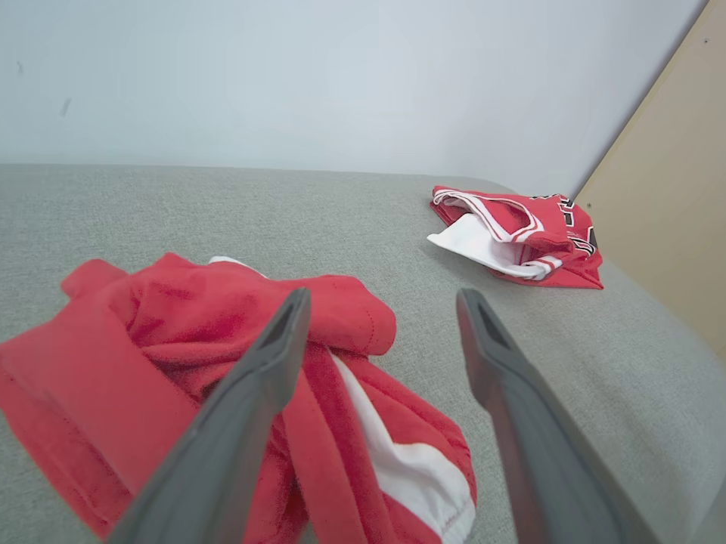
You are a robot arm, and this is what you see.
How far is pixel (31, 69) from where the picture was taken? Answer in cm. ~35.5 cm
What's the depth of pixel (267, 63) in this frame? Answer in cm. ~46.2 cm
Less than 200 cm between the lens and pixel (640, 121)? Yes
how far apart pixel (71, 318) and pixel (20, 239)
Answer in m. ~0.155 m
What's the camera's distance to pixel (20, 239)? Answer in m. ~0.226 m
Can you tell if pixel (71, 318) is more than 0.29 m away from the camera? No
